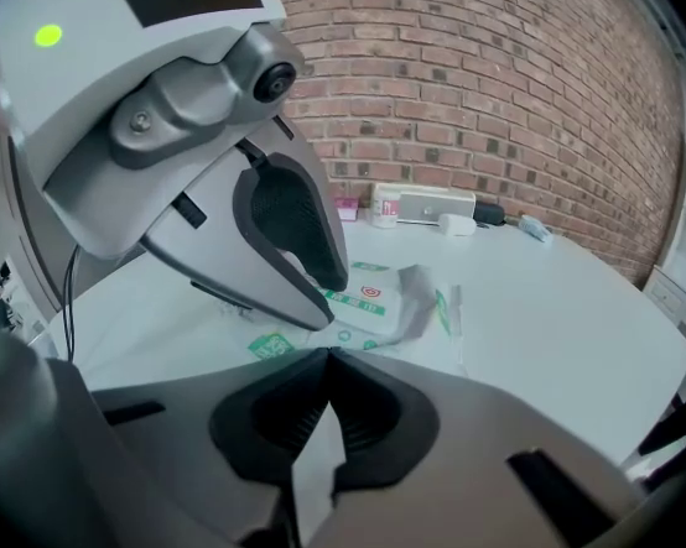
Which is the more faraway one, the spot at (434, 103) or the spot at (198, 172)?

The spot at (434, 103).

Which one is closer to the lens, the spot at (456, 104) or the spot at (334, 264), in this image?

the spot at (334, 264)

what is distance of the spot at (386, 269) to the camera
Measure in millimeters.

193 mm from the camera.

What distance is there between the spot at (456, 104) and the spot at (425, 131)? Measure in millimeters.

126 mm or so.

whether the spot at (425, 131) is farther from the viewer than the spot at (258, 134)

Yes.

